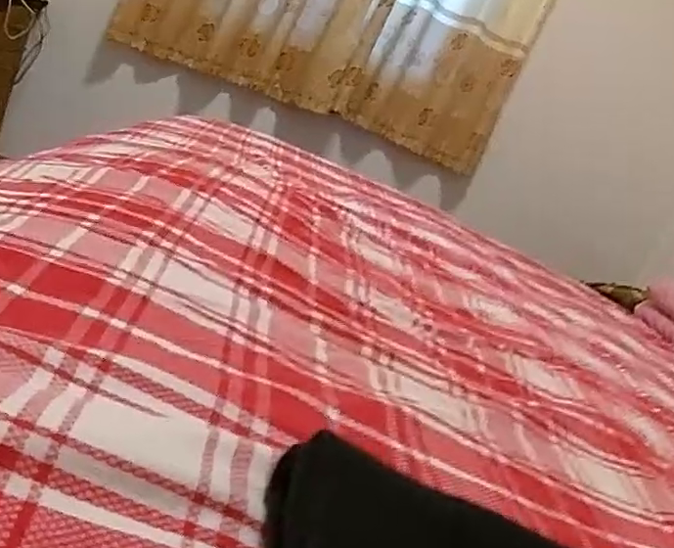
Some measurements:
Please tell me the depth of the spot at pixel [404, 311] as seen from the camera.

53.5 centimetres

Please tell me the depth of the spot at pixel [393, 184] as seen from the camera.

241.8 centimetres

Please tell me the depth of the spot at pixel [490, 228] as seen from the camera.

248.9 centimetres

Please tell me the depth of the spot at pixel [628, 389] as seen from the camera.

70.8 centimetres

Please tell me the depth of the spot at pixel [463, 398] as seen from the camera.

40.5 centimetres

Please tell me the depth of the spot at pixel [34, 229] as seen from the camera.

31.9 centimetres

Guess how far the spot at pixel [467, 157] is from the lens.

235.4 centimetres

